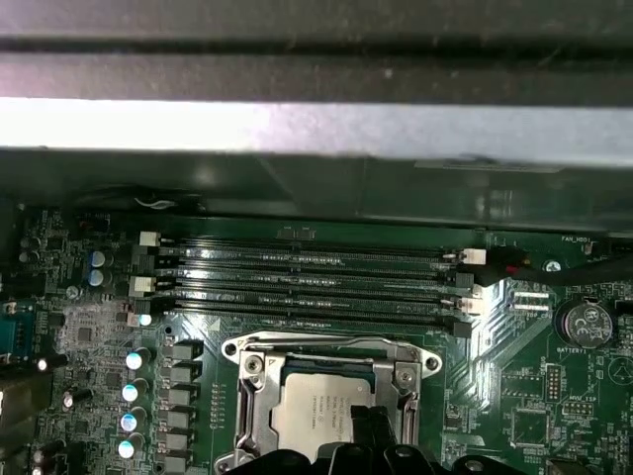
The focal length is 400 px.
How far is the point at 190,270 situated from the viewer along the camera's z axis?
0.189 m

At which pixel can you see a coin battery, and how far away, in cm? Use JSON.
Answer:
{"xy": [585, 321], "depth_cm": 17.1}

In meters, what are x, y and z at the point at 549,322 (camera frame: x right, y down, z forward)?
(0.106, 0.037, 0.178)

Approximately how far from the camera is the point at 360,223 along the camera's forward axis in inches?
7.30

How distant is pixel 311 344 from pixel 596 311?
12.7 cm

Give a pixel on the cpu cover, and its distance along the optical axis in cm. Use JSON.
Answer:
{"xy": [331, 348], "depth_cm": 18.2}

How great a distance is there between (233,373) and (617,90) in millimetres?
182

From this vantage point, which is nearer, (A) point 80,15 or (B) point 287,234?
(A) point 80,15

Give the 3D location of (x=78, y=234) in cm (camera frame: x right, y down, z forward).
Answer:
(-11.9, -0.4, 19.5)

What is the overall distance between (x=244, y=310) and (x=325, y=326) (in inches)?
1.54

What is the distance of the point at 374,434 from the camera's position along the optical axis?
0.125 m

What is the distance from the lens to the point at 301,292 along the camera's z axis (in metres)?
0.185

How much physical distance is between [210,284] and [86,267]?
6.5cm

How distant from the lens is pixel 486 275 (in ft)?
0.529

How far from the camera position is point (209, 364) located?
0.188 metres

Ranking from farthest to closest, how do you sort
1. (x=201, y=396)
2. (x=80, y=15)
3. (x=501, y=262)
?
(x=201, y=396)
(x=501, y=262)
(x=80, y=15)

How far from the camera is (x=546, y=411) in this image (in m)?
0.176

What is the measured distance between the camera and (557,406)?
6.92 inches

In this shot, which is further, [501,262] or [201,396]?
[201,396]
